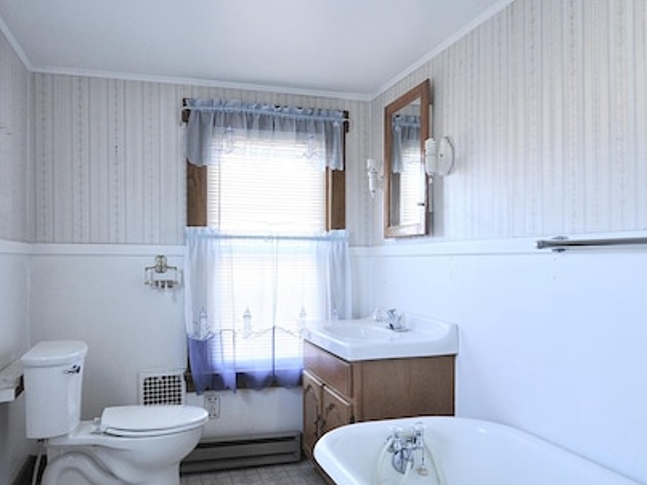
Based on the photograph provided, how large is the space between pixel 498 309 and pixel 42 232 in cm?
244

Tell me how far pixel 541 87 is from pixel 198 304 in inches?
81.6

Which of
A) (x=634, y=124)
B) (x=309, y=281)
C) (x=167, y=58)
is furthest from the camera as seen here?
(x=309, y=281)

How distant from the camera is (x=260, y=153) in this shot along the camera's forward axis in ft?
10.2

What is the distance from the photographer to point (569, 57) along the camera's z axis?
185 centimetres

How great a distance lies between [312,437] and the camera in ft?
9.18

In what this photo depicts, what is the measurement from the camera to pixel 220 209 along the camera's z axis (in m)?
3.02

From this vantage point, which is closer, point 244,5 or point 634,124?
point 634,124

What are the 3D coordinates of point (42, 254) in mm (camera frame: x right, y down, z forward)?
(-1598, 69, 2728)

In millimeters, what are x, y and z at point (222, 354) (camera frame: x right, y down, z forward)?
(-617, 677, 2959)

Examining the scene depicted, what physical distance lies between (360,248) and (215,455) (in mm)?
1576

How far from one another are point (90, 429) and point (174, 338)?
780 mm

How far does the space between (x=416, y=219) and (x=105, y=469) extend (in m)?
2.00

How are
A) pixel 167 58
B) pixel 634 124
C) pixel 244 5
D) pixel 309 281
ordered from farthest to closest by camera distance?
1. pixel 309 281
2. pixel 167 58
3. pixel 244 5
4. pixel 634 124

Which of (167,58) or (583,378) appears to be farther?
(167,58)

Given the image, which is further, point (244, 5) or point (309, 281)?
point (309, 281)

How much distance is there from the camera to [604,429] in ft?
5.40

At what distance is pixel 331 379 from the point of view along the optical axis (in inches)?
99.3

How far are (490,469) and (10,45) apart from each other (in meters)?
2.86

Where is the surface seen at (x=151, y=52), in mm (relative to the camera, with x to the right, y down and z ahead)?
(-907, -998, 2586)

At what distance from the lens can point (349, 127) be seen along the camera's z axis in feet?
10.9

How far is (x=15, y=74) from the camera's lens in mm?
2448

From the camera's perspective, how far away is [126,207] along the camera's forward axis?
2877 millimetres
